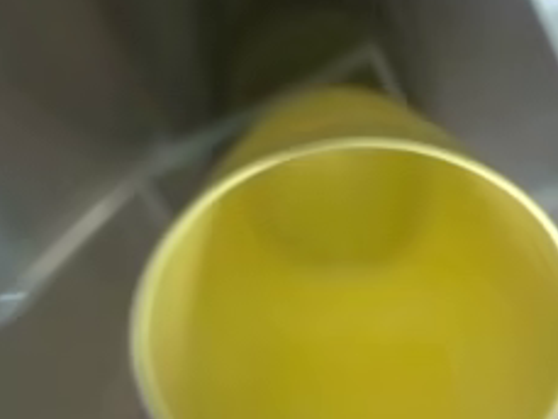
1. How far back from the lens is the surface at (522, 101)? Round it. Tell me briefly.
The camera is 22 cm from the surface at (522, 101).
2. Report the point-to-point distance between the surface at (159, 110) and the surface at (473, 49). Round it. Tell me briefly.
It's about 9 cm.
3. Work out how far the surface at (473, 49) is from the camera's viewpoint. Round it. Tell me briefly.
It's about 21 cm away.
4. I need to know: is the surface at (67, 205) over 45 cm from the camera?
No
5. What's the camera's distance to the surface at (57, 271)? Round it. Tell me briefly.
Approximately 24 cm.
